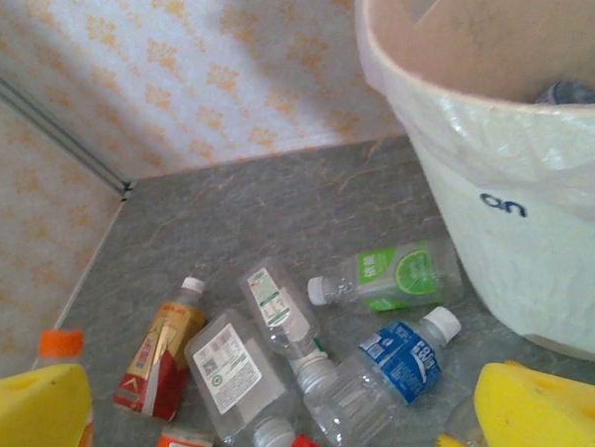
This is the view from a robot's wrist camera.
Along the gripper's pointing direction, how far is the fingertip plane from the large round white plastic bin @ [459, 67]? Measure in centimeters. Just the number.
28.2
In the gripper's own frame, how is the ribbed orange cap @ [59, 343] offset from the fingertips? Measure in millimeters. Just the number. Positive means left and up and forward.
[174, -136, 166]
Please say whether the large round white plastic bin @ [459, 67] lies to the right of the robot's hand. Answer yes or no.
yes
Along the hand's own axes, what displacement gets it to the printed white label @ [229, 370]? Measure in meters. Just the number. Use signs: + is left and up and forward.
[0.057, -0.249, 0.251]
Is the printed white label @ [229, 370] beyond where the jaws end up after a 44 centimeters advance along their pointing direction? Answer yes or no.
no
